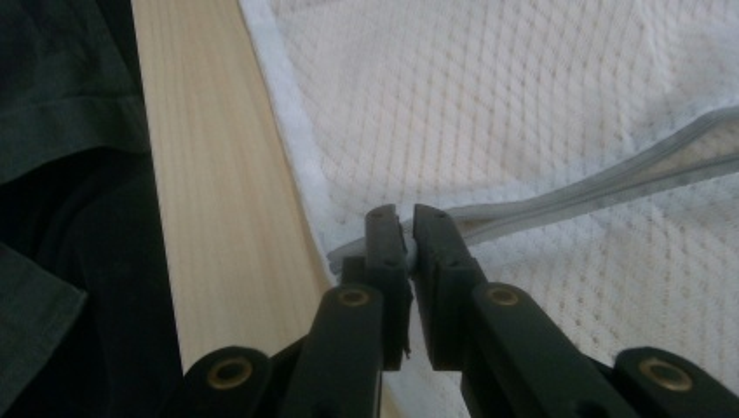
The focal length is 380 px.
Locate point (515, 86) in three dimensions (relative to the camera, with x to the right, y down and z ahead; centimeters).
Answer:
(6.2, -5.2, 15.9)

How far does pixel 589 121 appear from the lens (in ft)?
0.501

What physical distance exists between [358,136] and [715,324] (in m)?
0.133

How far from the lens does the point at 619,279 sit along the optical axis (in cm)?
12.1

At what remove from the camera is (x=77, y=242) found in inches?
7.60

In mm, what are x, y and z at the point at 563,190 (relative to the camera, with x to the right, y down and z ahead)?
(68, -6, 131)

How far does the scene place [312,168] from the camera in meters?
0.150

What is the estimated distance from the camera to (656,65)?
0.153 m

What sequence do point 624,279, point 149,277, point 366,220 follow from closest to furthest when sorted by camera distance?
point 366,220 < point 624,279 < point 149,277

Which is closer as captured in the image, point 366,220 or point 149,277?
point 366,220

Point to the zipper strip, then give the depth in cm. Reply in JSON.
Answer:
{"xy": [612, 180], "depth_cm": 13.3}

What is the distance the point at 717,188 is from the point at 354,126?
0.429ft

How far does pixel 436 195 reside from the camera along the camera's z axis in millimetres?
130

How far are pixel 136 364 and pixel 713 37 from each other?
0.313m

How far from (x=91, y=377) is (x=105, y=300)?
48mm

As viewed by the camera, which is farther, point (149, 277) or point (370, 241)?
point (149, 277)

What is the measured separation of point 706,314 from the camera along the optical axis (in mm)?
115

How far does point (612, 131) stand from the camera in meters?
0.143
